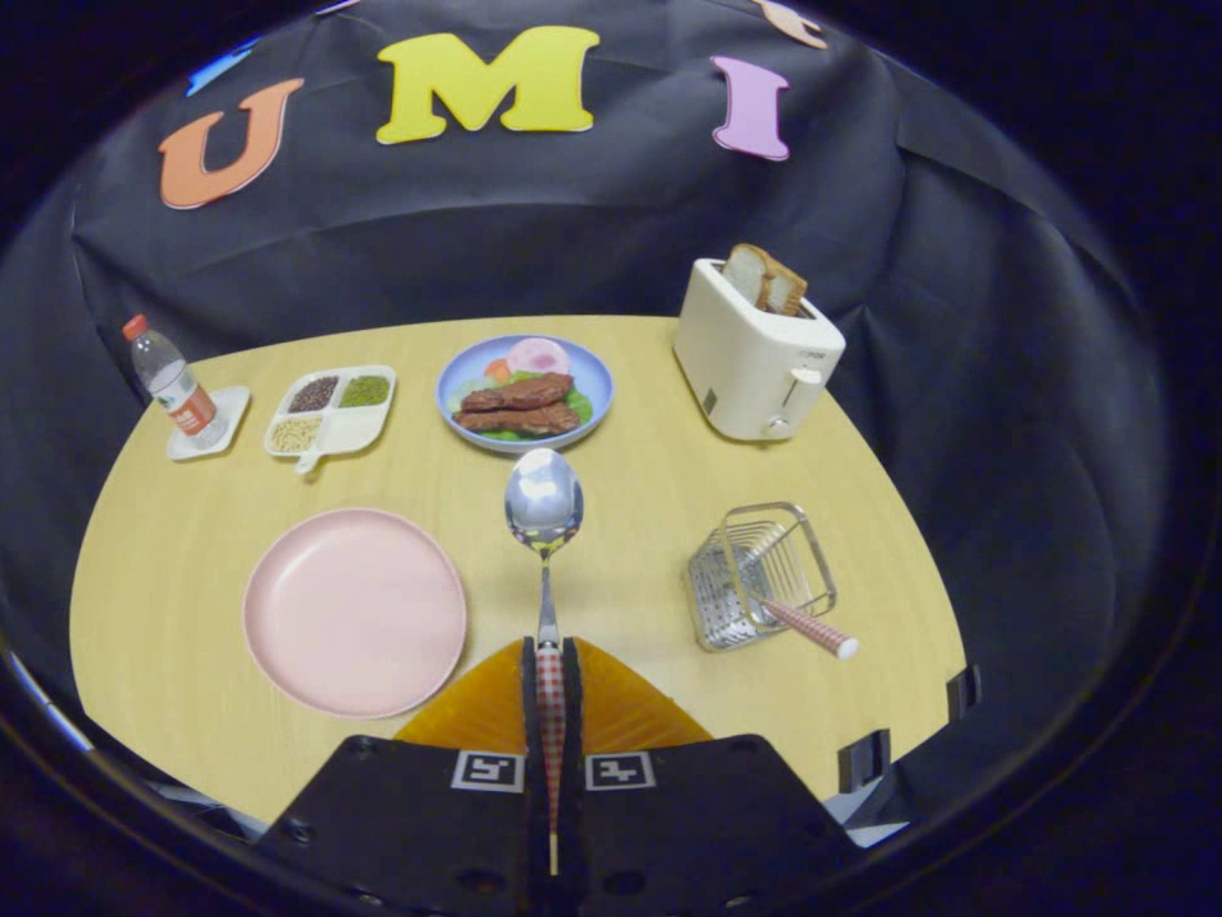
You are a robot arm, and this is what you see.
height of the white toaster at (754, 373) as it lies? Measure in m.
0.172 metres
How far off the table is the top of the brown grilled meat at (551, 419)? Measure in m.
0.037 metres
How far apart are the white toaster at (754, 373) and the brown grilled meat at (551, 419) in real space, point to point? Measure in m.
0.216 metres
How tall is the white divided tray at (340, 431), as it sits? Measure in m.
0.020 metres
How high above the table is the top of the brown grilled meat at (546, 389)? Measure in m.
0.044 metres
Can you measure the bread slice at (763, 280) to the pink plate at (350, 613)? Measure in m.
0.548 metres
